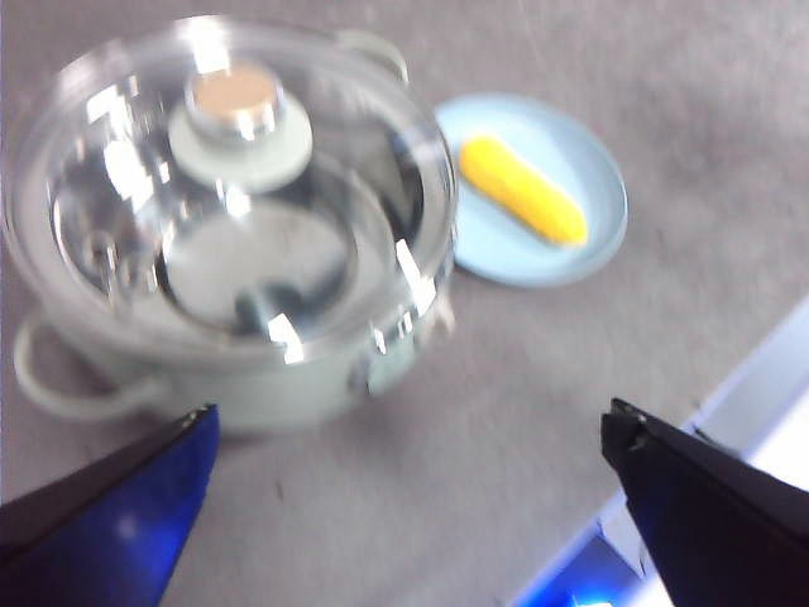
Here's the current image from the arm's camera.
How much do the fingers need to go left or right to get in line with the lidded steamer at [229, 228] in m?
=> 0.134 m left.
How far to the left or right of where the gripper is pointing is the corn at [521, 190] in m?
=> 0.089 m right.
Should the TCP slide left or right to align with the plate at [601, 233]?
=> Right.
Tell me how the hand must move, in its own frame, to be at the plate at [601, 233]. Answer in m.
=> 0.158 m right, 0.044 m down, 0.375 m forward.
